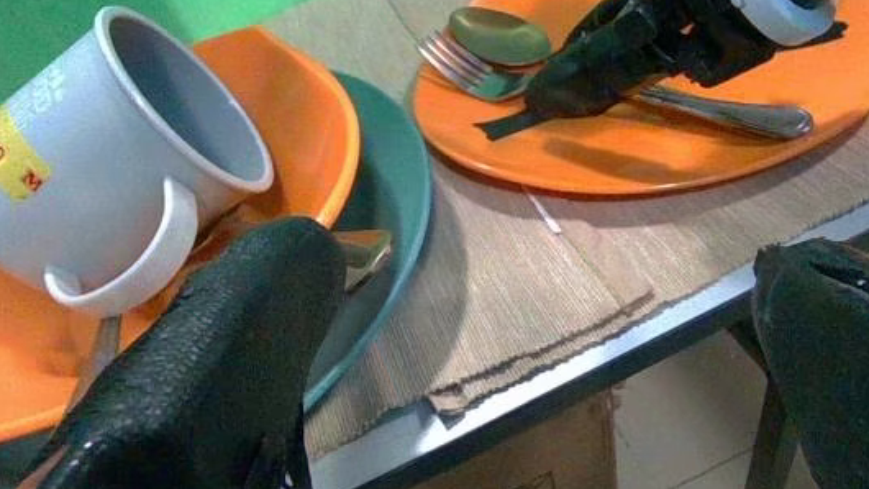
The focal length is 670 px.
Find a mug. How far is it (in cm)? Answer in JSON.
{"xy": [94, 176], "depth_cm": 21.0}
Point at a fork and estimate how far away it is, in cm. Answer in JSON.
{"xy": [782, 122], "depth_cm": 26.5}
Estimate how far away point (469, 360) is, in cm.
23.2
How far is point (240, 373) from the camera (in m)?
0.07
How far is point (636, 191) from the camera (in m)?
0.26
